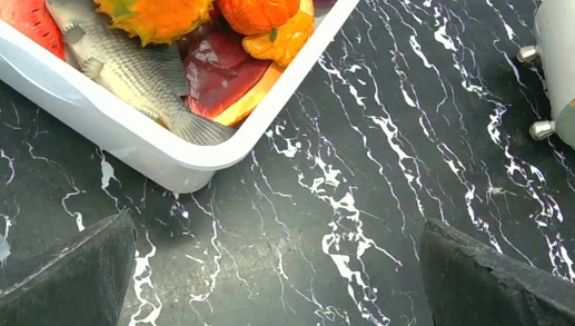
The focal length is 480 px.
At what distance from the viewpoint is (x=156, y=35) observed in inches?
15.25

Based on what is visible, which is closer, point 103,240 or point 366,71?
point 103,240

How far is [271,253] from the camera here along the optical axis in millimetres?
476

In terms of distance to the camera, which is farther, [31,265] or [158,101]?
[158,101]

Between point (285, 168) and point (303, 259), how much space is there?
0.10 m

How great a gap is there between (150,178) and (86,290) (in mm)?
345

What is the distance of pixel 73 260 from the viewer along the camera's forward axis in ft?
0.35

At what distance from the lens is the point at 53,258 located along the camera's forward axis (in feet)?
0.34

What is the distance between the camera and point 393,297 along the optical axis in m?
0.49

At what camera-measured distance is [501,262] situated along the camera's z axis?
0.10 meters

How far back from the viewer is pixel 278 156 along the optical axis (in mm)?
522

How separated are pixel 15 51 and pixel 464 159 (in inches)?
19.40

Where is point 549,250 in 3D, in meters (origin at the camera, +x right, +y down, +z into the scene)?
(0.316, 0.106, 0.579)

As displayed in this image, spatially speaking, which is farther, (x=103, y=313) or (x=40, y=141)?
(x=40, y=141)

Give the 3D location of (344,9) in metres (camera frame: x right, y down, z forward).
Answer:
(0.051, -0.138, 0.435)

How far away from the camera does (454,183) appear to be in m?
0.58

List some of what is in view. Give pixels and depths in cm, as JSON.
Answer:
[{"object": "grey fish", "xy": [129, 63], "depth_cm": 40.1}]

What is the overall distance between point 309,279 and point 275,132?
163 mm
